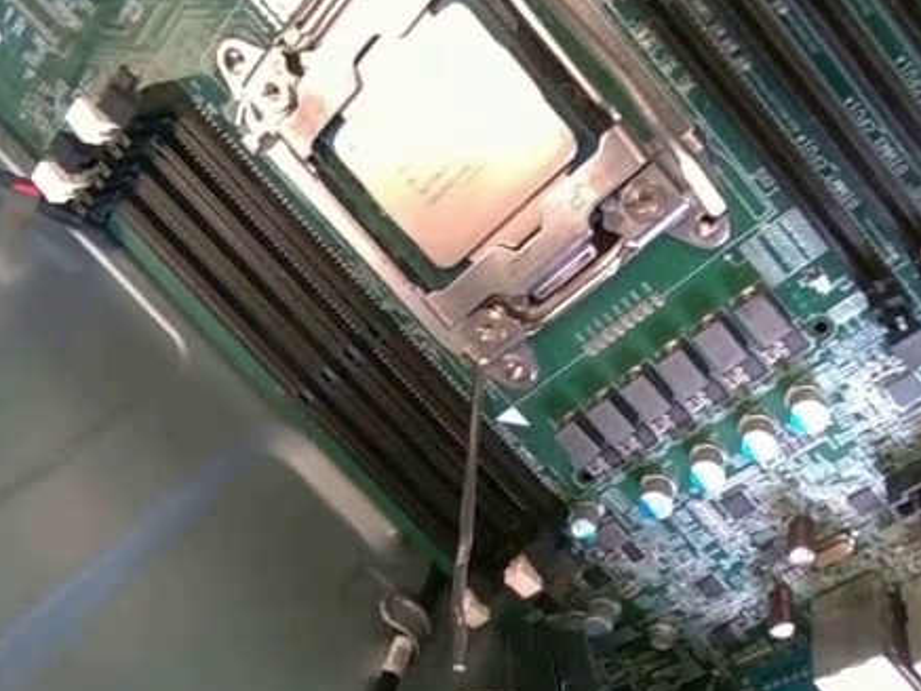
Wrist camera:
Input: Not the length, the width: how wide is the cpu? In millimeters, please.
Output: 43 mm
Input: Between the cpu and the thin socket lever, what's closest to the camera?
Output: The cpu
Input: What distance is the metal retention plate from the camera at? In millimeters, please.
Output: 178 mm
